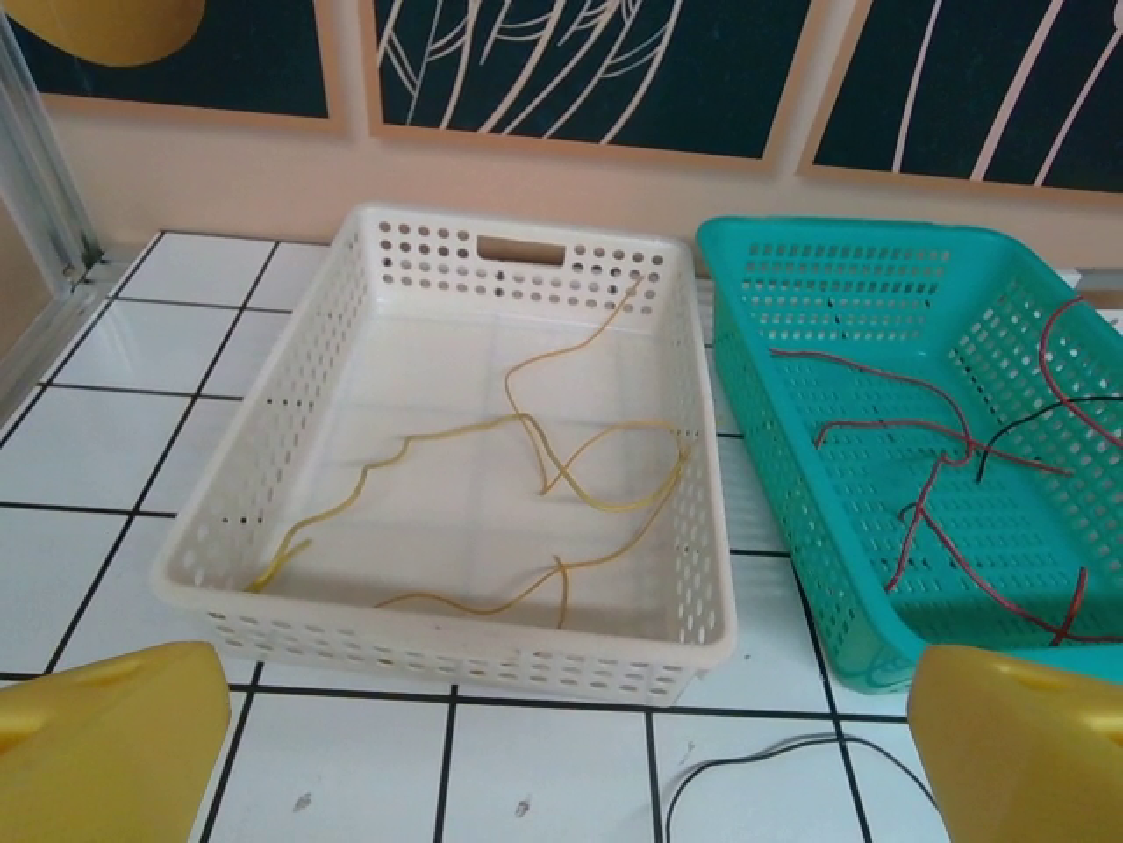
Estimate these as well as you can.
Question: how wide would u say the white perforated plastic basket @ (230, 510) is
Report lengths in centimetres.
Answer: about 25.1 centimeters

Question: Depth reading at the white perforated plastic basket @ (230, 510) in centimetres?
Answer: about 35.2 centimeters

Question: So how far away from us is the teal perforated plastic basket @ (790, 299) in this picture in centimetres?
Answer: about 54.1 centimeters

